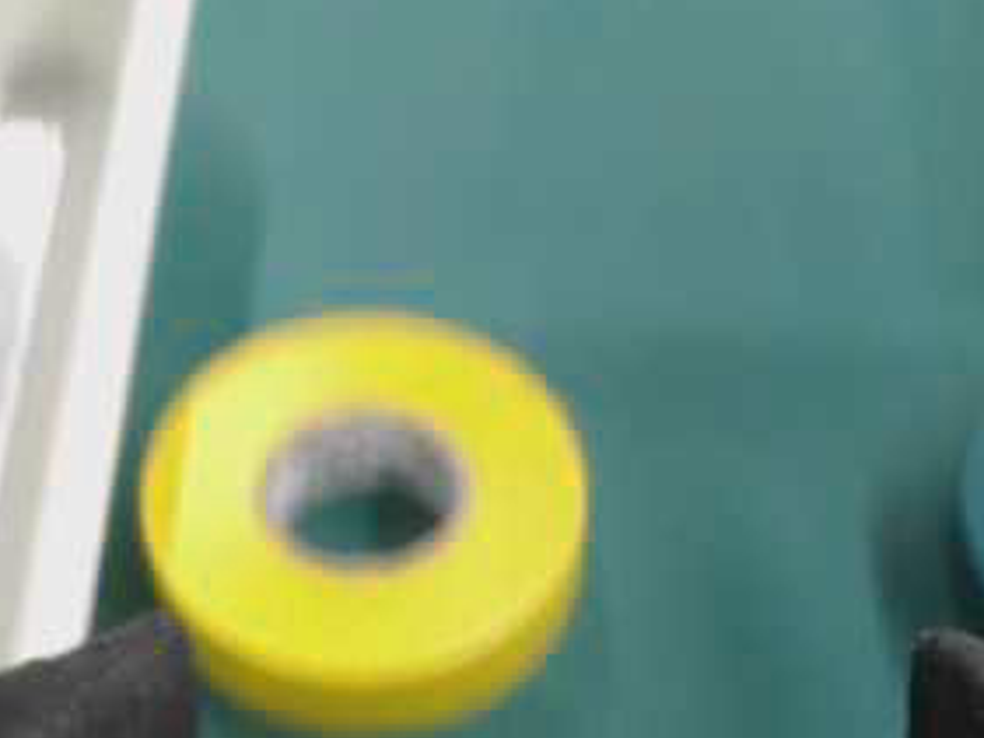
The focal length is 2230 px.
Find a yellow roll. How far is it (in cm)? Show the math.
Pixel: (341, 403)
Endpoints: (141, 522), (583, 522)
Size in pixels = 583 - 141 = 442 px
Real size ≈ 7.3 cm
Depth = focal length * real size / size in pixels = 2230 * 7.3 / 442 = 36.8 cm
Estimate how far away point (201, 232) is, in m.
0.430
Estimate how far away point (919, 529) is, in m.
0.395
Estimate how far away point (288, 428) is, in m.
0.381
